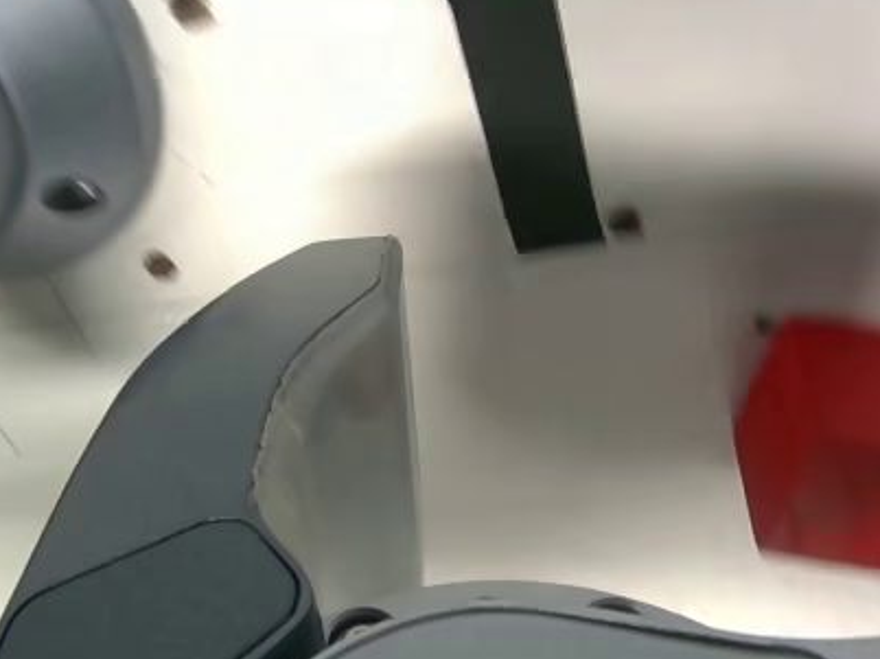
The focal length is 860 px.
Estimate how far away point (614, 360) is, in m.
0.215
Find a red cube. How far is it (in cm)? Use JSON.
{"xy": [872, 447], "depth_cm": 16.9}
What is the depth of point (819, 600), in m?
0.262
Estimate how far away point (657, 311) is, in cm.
20.3
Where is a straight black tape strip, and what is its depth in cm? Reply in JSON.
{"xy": [500, 20], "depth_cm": 16.6}
